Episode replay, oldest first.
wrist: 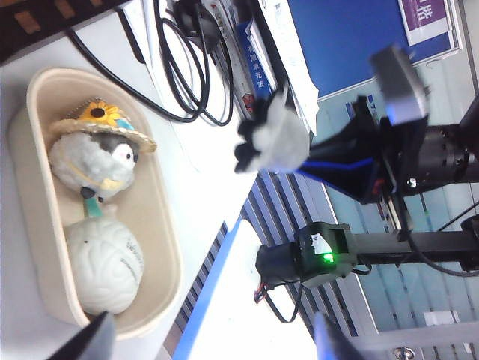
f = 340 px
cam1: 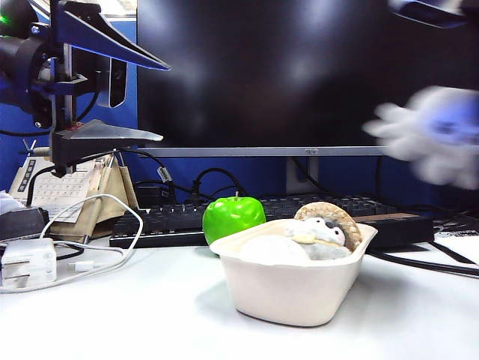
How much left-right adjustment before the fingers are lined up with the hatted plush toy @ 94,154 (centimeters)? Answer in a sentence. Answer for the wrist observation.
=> My estimate is 9.5 cm to the left.
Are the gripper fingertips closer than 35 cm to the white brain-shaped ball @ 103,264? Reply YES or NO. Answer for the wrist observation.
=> YES
